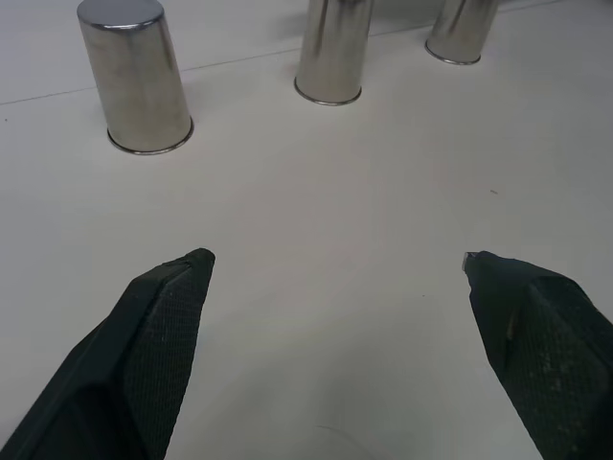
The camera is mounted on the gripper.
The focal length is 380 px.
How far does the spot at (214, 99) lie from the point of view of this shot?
The depth is 30.1 cm.
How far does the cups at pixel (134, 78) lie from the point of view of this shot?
The depth is 22.3 cm.
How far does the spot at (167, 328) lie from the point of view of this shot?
The depth is 7.2 cm.
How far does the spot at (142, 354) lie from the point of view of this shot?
The depth is 6.2 cm.
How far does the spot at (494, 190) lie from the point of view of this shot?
The depth is 26.3 cm.
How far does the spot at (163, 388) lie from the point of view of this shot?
The depth is 6.9 cm.
